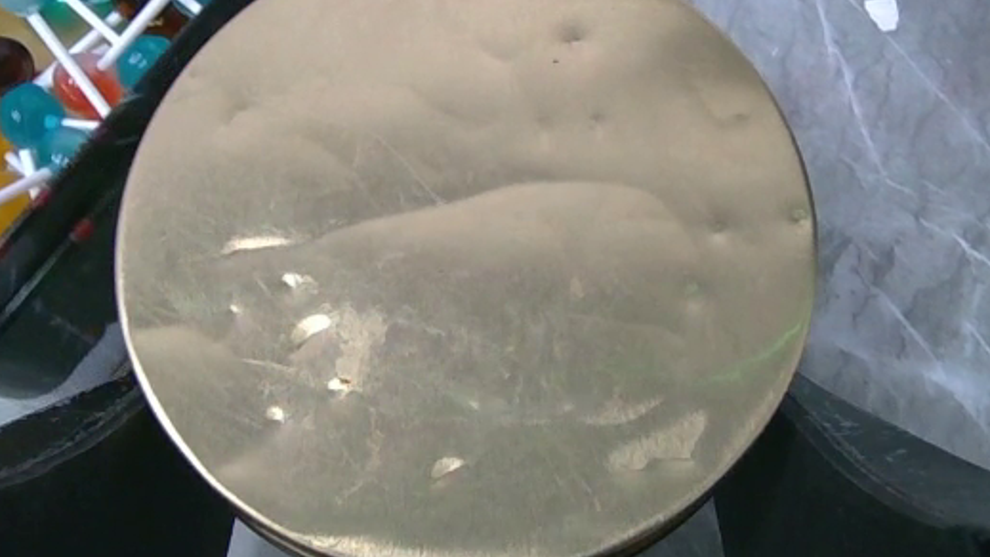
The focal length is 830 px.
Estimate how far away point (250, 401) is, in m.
0.086
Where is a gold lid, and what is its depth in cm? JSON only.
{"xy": [468, 226], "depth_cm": 9.4}
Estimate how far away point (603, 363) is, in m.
0.088
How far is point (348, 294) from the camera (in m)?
0.090
